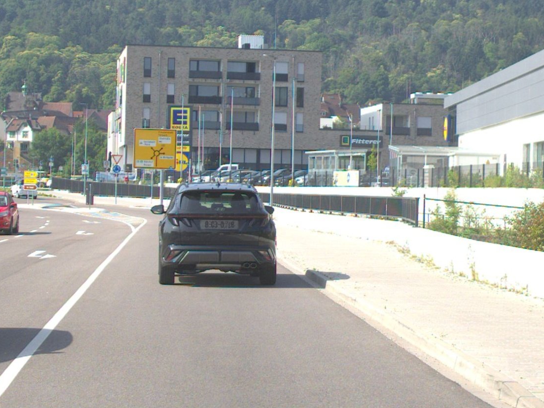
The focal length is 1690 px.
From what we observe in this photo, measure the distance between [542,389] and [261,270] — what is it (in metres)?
14.7

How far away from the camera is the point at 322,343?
658 inches

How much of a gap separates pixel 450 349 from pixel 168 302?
7.35m

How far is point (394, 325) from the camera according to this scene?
18874 millimetres

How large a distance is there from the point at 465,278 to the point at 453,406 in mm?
14833

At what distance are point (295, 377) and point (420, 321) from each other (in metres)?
4.67

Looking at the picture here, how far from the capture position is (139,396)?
12095mm

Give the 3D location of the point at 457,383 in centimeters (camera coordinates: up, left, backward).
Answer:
(-140, -146, -1327)

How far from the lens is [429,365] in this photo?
1461 cm

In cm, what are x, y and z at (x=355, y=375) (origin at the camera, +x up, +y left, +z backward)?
(-138, -68, -1373)

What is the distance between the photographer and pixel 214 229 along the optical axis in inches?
1015

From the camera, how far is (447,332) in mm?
16645

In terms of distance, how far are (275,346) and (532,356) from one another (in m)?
2.86

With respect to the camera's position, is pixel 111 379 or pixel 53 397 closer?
pixel 53 397

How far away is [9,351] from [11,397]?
137 inches

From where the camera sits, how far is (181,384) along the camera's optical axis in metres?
13.1

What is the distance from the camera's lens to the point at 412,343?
16.8 m

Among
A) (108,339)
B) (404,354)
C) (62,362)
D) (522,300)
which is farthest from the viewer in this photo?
(522,300)

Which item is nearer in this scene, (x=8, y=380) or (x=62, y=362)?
(x=8, y=380)

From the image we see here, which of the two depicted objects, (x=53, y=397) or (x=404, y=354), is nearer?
(x=53, y=397)

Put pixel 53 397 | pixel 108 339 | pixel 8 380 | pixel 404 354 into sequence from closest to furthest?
1. pixel 53 397
2. pixel 8 380
3. pixel 404 354
4. pixel 108 339

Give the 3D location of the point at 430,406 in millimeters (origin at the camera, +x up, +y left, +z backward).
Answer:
(-1416, -1118, -11909)

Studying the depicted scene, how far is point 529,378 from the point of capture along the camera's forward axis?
1267 centimetres
